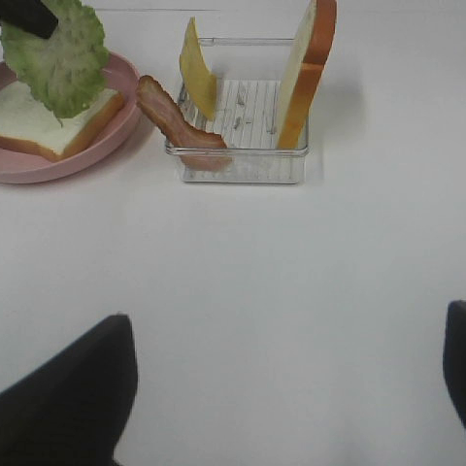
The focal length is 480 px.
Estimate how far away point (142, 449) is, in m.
0.325
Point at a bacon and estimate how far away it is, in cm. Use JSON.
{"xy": [156, 104], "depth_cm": 43.3}
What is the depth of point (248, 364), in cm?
36.0
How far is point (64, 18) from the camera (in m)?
0.449
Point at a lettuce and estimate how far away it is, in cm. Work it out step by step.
Pixel: (61, 65)
Edge pixels: (18, 79), (104, 34)
Size in pixels = sqrt((104 - 18)**2 + (79 - 34)**2) = 97 px
Real size ~ 9.5 cm
Depth = focal length * real size / size in pixels = 480 * 9.5 / 97 = 47.0 cm
